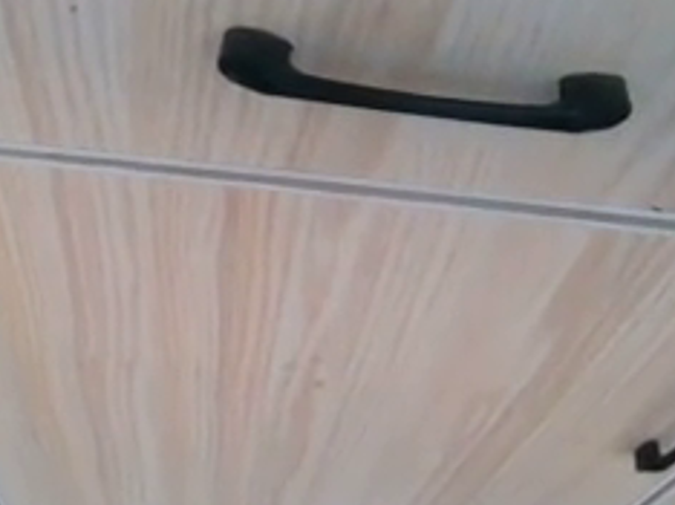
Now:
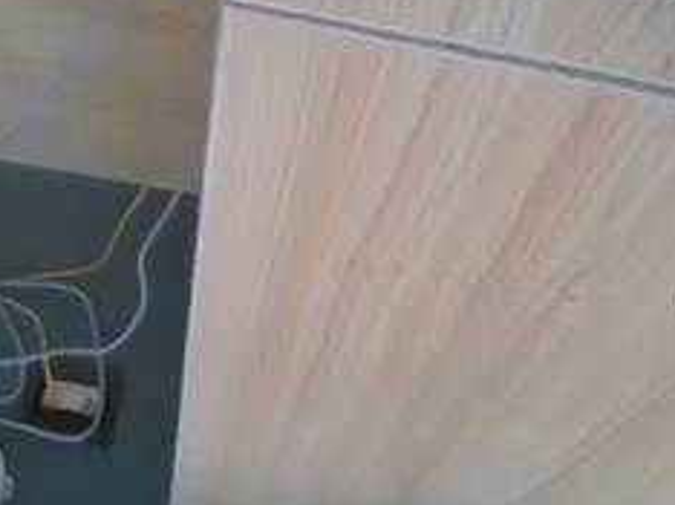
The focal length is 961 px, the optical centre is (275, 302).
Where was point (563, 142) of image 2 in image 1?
[226, 238]
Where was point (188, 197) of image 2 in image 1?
hidden
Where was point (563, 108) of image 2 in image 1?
[205, 207]
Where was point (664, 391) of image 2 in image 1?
[467, 458]
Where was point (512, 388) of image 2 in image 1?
[309, 464]
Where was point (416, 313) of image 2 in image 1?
[171, 403]
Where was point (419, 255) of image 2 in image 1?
[141, 351]
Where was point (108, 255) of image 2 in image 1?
out of view
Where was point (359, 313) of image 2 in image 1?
[113, 406]
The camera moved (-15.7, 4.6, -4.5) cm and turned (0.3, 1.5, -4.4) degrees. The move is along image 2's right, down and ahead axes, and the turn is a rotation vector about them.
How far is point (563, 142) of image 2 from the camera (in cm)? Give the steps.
Same point in image 1: (226, 238)
Lens distortion: small
Without the rotation = (226, 238) rotated by (-0.3, -1.5, 4.4) degrees = (206, 238)
Disparity in x = 206 - 563 = -357 px
Pixels from centre = 206 - 275 = -69 px
Depth = (focal length * move right - pixels from centre * move ahead) / disparity = (961 * (-15.7) - (-69) * (-4.5)) / (-357) = (-15087.7 - 310.5) / (-357) = -15398.2 / (-357) = 43.1 cm
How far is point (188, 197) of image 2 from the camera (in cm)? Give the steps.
Same point in image 1: hidden, so can't triangulate
Estimated depth ~ 119.8 cm
